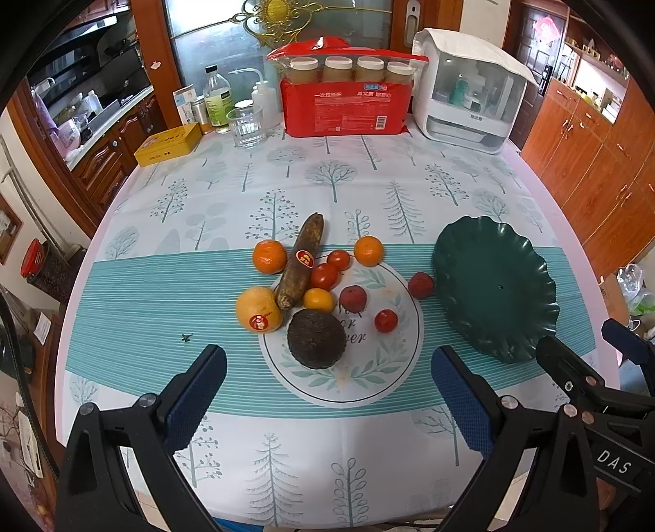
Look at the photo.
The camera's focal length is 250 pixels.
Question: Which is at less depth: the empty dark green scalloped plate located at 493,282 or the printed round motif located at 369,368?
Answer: the printed round motif

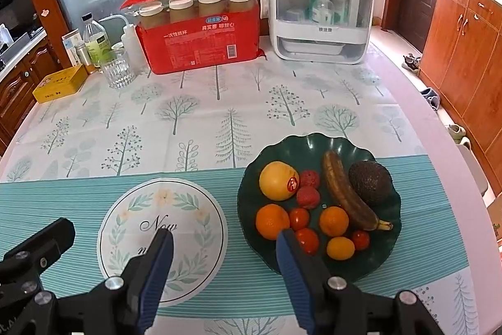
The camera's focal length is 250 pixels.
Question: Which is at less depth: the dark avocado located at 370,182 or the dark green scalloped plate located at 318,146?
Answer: the dark avocado

